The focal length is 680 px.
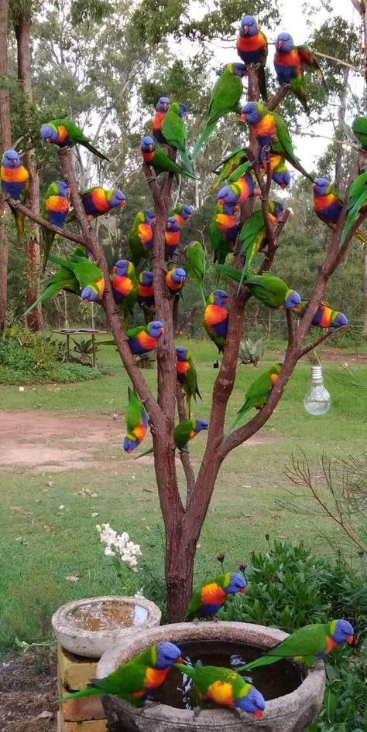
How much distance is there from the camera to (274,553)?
2670 millimetres

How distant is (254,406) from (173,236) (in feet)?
1.95

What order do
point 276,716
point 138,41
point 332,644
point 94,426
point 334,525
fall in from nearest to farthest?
1. point 276,716
2. point 332,644
3. point 334,525
4. point 94,426
5. point 138,41

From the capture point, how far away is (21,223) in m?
2.08

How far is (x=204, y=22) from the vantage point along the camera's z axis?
39.8 feet

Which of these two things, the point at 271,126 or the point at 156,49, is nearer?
the point at 271,126

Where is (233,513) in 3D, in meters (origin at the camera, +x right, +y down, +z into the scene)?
(0.34, 1.01, 4.61)

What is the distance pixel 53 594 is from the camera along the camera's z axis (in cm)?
317

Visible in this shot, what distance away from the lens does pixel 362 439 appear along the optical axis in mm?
6863

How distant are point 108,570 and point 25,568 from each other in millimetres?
444

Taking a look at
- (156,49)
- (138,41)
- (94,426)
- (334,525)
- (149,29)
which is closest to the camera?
(334,525)

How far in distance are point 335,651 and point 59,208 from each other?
1593 millimetres

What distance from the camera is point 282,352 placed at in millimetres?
14211

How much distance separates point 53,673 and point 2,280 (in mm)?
10384

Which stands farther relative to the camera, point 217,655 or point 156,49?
point 156,49

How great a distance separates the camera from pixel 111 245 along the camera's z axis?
2252 cm

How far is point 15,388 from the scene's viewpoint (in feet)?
34.5

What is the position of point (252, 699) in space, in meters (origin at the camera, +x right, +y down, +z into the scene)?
(0.14, 0.65, 1.33)

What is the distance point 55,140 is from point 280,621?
5.38ft

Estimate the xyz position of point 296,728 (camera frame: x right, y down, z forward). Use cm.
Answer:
(23, 75, 140)

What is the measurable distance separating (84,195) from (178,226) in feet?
1.01

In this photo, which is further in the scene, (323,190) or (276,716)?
(323,190)

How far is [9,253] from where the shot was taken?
17.1 m
